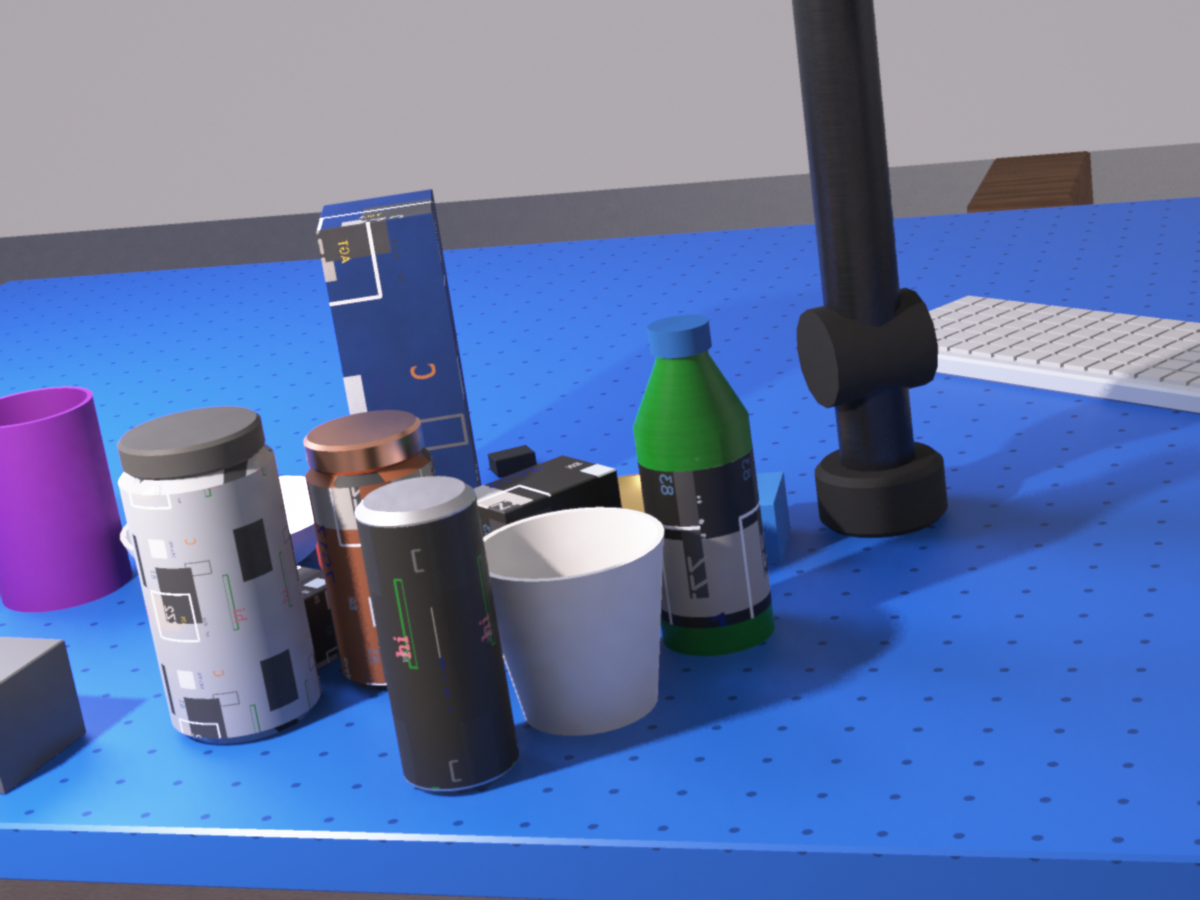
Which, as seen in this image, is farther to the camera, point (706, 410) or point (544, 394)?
point (544, 394)

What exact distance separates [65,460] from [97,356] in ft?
2.084

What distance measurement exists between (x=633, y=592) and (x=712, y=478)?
0.086m

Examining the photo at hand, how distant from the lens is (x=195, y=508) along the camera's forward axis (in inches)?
37.74

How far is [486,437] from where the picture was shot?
4.663ft

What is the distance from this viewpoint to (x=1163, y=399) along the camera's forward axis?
4.185 feet

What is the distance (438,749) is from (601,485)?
191 mm

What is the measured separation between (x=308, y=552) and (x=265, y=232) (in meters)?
4.814

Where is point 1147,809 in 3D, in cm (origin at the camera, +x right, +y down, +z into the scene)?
(21.7, 14.3, 82.2)

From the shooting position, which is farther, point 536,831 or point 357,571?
point 357,571

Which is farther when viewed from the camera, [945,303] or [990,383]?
[945,303]

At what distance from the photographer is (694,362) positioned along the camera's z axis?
3.254ft

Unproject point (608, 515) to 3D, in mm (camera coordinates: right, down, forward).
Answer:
(4, 32, 997)

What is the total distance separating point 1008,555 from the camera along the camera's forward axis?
1091 millimetres

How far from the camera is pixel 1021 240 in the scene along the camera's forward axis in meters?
1.743

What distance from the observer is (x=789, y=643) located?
102.3 centimetres

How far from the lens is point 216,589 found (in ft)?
3.187

